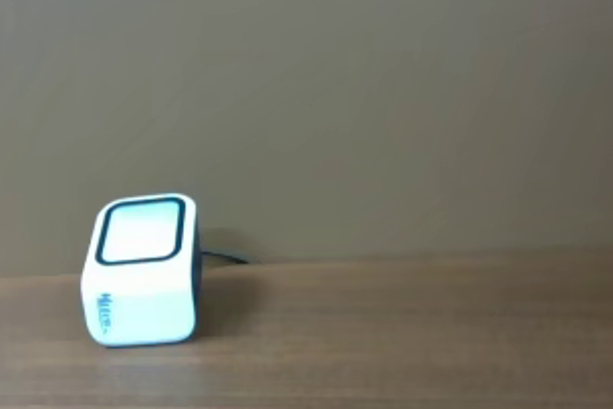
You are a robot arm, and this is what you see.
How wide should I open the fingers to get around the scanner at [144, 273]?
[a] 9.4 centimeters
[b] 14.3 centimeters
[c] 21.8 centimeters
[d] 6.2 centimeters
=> a
